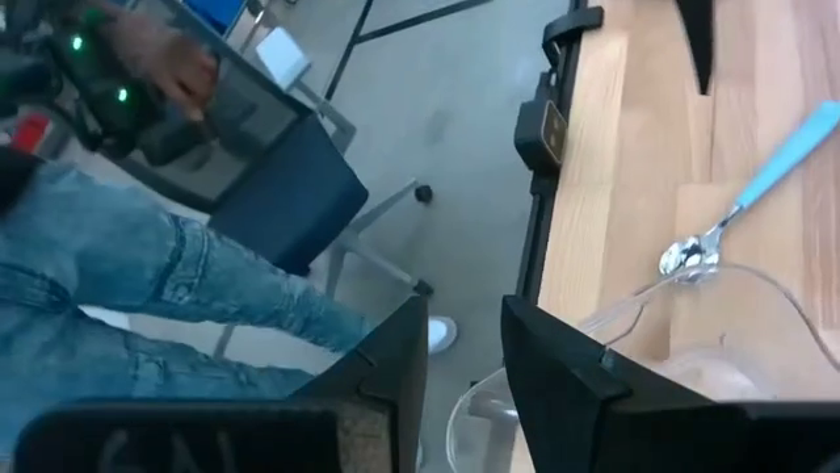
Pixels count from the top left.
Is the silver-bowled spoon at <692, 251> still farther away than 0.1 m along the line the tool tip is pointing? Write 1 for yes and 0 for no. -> 1
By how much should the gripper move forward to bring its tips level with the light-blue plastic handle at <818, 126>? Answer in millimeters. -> around 190 mm
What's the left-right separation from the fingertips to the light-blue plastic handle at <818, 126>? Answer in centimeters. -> right 25.1 cm
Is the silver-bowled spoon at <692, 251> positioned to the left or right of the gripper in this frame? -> right
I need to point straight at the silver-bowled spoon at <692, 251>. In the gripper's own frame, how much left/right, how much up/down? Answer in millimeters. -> right 171 mm, down 51 mm
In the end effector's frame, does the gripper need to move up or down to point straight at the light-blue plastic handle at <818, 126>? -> up
